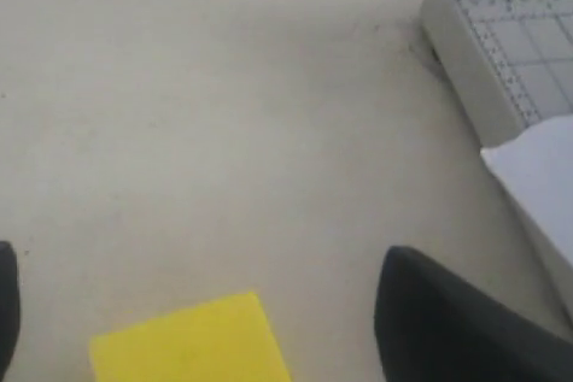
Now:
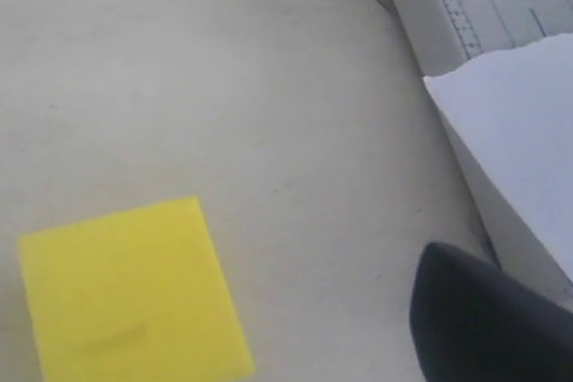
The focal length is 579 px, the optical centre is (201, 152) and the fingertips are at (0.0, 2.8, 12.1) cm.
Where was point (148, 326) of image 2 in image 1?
out of view
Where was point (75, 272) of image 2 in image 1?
[144, 375]
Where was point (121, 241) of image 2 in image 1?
[185, 341]
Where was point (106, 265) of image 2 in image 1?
[173, 366]
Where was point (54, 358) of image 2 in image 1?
out of view
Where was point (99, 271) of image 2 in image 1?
[166, 372]
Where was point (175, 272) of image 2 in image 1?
[238, 370]
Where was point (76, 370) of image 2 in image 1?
out of view
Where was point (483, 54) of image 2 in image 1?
[541, 122]
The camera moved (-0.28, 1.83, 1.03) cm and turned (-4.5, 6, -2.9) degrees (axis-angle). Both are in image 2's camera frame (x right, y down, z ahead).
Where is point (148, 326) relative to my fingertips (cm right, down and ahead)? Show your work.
Same point in image 1: out of view, so can't triangulate
Estimated depth ≈ 17.9 cm
Right of the camera = (x - centre x) × depth / focal length = (148 - 201) × 17.9 / 579 = -1.6 cm
Down from the camera = (y - centre y) × depth / focal length = (326 - 152) × 17.9 / 579 = 5.4 cm
From the fingertips = (right, down, depth) - fingertips = (-1.6, 5.4, 17.9) - (0.0, 2.8, 12.1) = (-1.6, 2.6, 5.8) cm
Between the fingers? no
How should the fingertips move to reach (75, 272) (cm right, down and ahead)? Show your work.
Same point in image 1: (144, 375)
Lens distortion: small
With the camera's turn undone = (144, 375) rotated by (4.5, -6, 2.9) degrees = (74, 323)
Shift in y = 323 - 272 = 51 px
Pixels from centre = 323 - 152 = 171 px
Depth = (focal length × move down - pixels from centre × move ahead) / shift = (579 × 1.83 - 171 × 1.03) / 51 = (1059.57 - 176.13) / 51 = 883.44 / 51 = 17.3 cm
Right of the camera = (x - centre x) × depth / focal length = (75 - 201) × 17.3 / 579 = -3.8 cm
Down from the camera = (y - centre y) × depth / focal length = (272 - 152) × 17.3 / 579 = 3.6 cm
From the fingertips = (right, down, depth) - fingertips = (-3.8, 3.6, 17.3) - (0.0, 2.8, 12.1) = (-3.8, 0.8, 5.2) cm
Between the fingers? no
